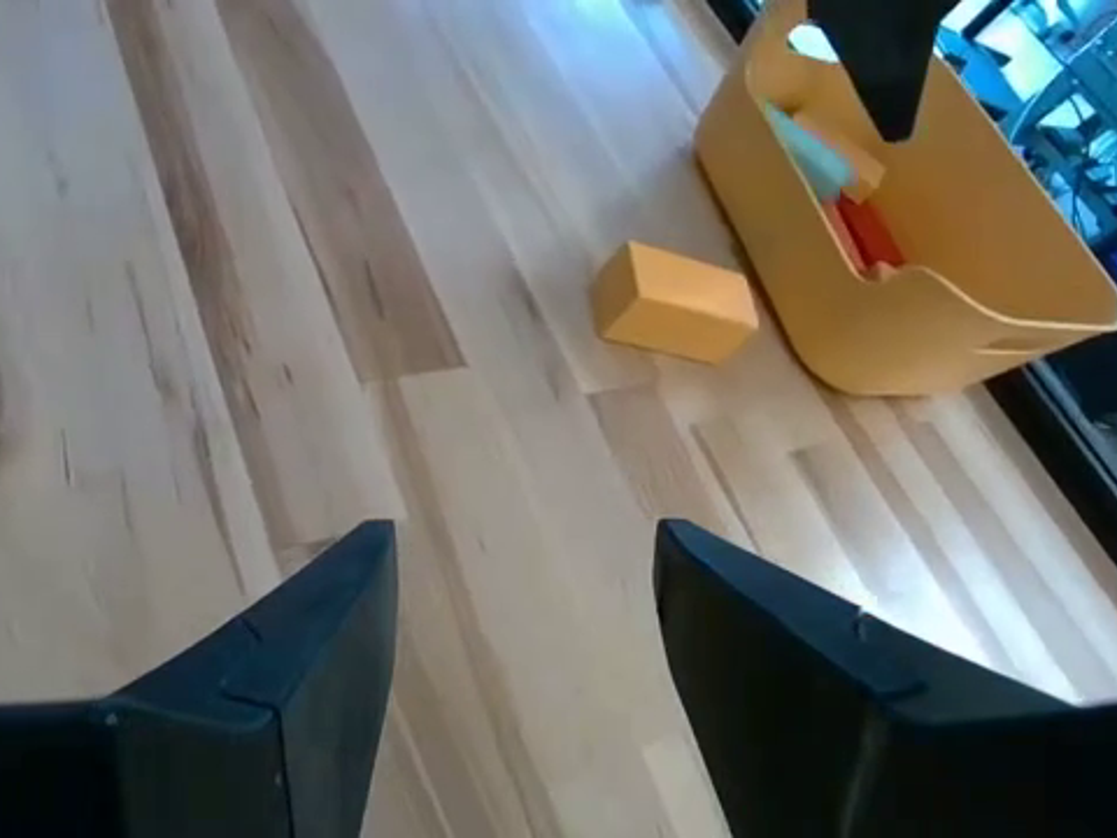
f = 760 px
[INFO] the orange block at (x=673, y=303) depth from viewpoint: 29 centimeters
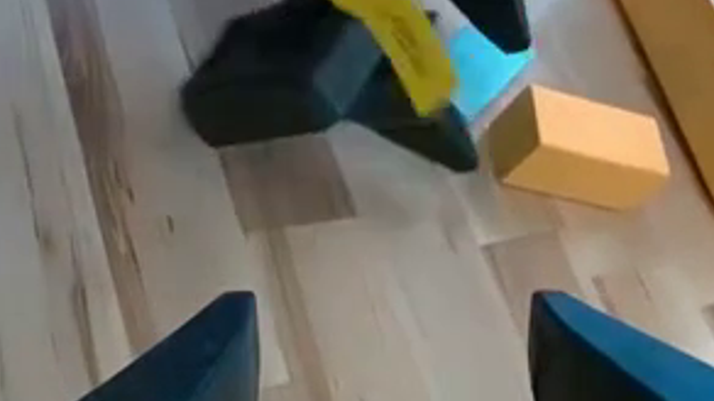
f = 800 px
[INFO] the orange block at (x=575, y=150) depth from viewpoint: 29 centimeters
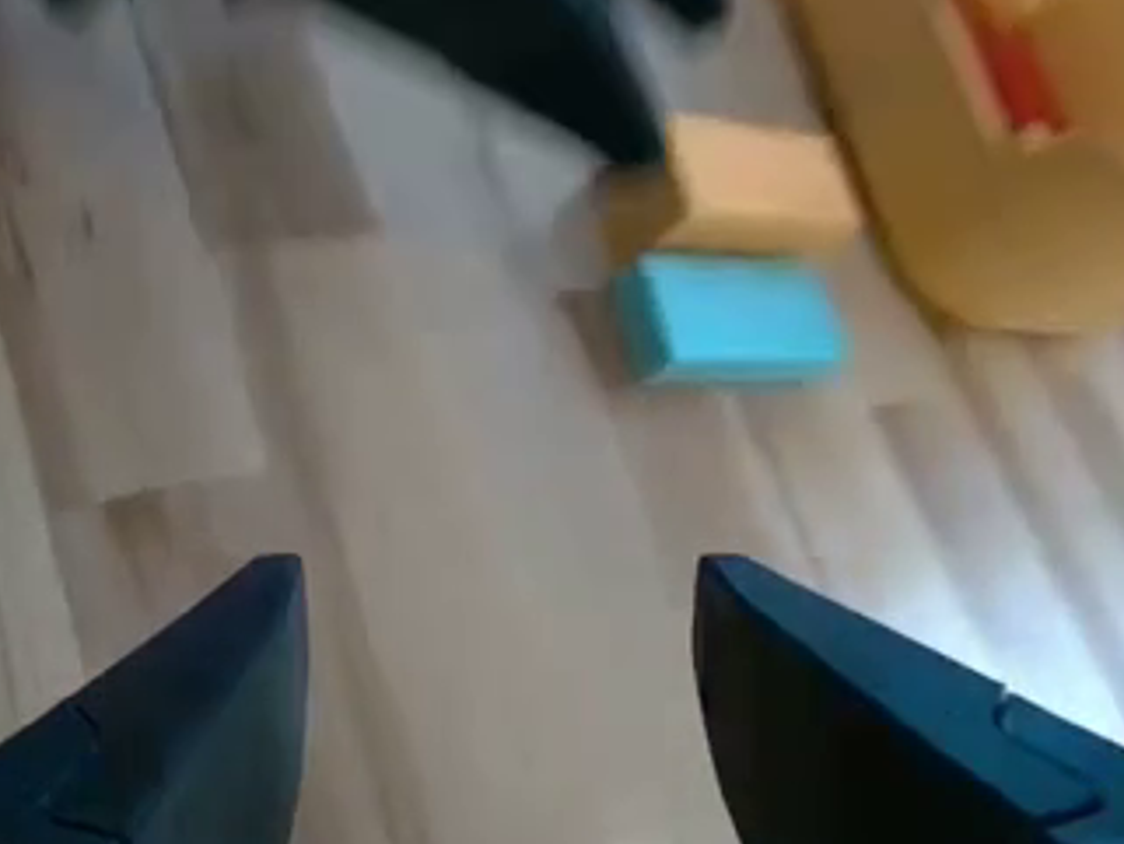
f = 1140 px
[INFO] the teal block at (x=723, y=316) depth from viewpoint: 28 centimeters
